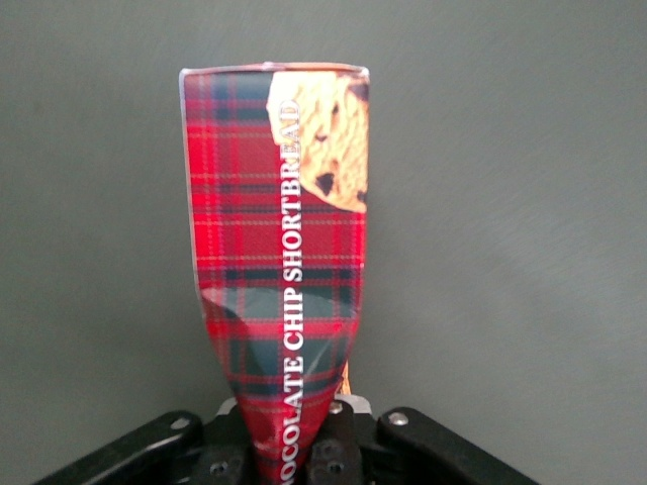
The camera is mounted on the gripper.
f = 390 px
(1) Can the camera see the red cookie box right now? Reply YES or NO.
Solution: YES
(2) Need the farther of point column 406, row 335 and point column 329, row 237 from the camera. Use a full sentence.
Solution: When point column 406, row 335 and point column 329, row 237 are compared by camera distance, the farther is point column 406, row 335.
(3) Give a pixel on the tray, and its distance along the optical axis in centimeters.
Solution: I can't see the tray here.
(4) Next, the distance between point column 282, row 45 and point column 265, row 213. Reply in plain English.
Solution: Straight-line distance, point column 282, row 45 to point column 265, row 213: 10.0 cm.
